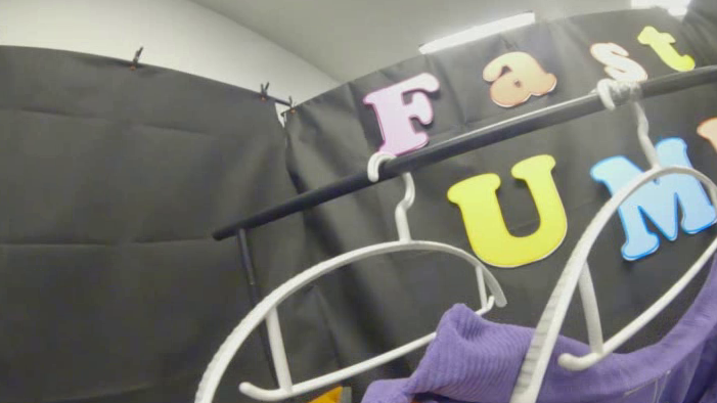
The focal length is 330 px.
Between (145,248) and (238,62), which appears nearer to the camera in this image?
(145,248)

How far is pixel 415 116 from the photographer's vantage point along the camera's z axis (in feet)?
3.482

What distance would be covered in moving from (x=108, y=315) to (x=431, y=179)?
0.960 m

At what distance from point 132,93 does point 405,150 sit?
91.3 centimetres

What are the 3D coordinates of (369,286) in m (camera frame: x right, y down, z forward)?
(0.033, 0.276, 0.903)

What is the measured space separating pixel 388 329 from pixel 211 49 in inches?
67.83

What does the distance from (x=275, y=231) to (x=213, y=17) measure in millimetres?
1680

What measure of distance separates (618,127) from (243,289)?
1234 mm

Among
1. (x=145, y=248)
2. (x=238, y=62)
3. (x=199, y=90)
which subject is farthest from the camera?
(x=238, y=62)

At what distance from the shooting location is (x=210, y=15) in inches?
62.40

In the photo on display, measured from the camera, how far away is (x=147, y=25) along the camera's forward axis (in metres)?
1.104

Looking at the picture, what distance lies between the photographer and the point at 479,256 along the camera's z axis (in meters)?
0.818

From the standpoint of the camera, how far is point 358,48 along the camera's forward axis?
2.558 meters

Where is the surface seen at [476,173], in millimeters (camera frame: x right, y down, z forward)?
(346, -96, 917)

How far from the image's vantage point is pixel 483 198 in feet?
2.893

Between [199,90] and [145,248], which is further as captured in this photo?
[199,90]

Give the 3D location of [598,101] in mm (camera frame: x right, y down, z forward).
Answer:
(200, -97, 207)

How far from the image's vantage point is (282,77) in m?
2.026

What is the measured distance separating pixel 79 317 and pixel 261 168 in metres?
0.802

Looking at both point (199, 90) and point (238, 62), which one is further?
point (238, 62)

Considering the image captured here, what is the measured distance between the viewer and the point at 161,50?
114.3cm

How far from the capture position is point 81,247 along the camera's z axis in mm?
531

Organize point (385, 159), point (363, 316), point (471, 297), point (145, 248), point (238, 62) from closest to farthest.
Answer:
point (385, 159) < point (145, 248) < point (471, 297) < point (363, 316) < point (238, 62)
